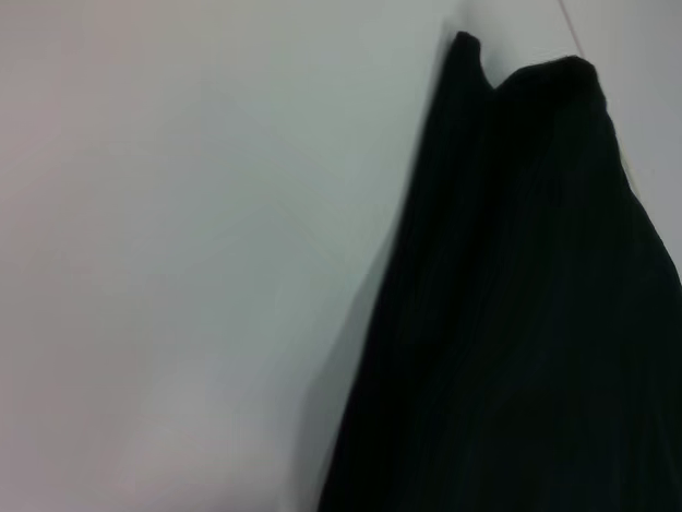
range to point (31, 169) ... 13.9 centimeters
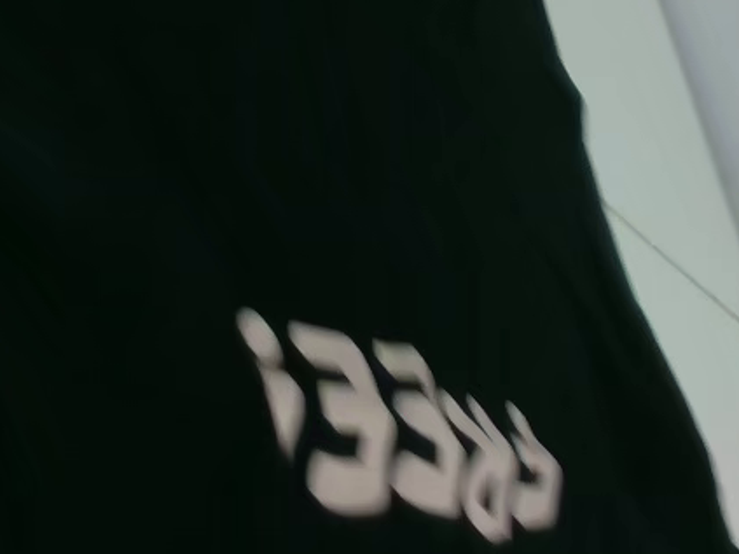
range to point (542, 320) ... 44.6 centimeters
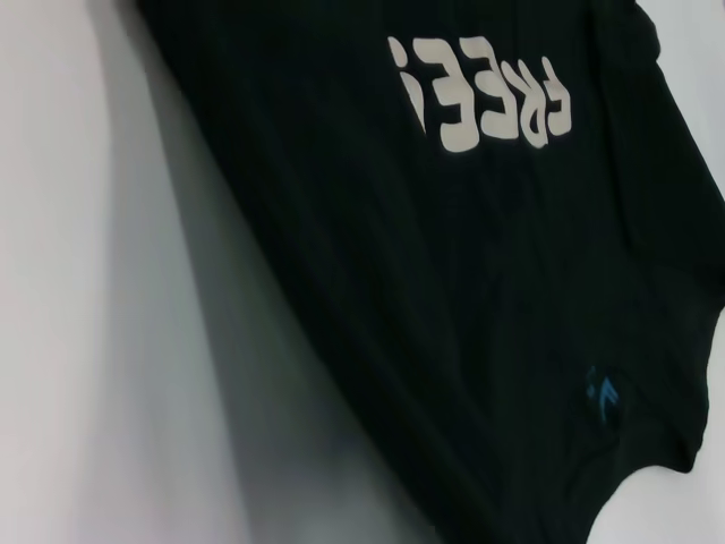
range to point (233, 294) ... 21.0 centimeters
